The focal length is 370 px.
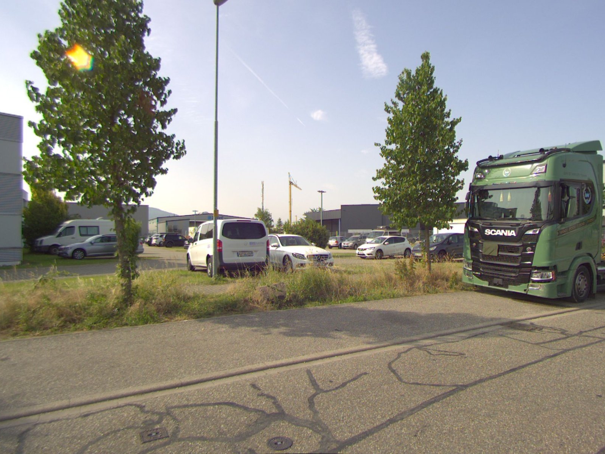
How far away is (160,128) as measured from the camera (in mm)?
6728

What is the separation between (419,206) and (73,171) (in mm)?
8807

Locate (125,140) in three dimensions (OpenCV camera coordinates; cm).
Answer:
(-297, -140, 631)

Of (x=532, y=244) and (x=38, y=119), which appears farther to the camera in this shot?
(x=532, y=244)

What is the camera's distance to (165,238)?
48.0 meters

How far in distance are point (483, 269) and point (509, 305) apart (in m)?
1.73

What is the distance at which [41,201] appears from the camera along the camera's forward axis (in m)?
29.6

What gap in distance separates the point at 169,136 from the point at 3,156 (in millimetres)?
15724

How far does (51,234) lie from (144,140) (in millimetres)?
25405

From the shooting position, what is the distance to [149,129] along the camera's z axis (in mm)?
6431

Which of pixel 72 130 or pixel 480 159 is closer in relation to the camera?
pixel 72 130

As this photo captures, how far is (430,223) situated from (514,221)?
6.91ft

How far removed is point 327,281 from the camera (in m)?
8.85

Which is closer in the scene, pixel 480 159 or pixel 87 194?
pixel 87 194

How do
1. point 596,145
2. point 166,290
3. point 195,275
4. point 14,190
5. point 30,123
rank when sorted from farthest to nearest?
point 14,190, point 195,275, point 596,145, point 166,290, point 30,123

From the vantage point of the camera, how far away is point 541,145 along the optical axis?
31.7ft

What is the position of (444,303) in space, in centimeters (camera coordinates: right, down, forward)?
(309, 161, 806)

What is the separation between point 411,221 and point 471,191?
1756mm

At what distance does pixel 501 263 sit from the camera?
922 centimetres

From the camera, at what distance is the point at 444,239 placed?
20.9 metres

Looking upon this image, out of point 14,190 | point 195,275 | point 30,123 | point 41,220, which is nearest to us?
point 30,123

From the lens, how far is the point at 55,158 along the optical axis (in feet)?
20.5

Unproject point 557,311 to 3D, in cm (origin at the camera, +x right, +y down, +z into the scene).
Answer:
(529, 168, 762)
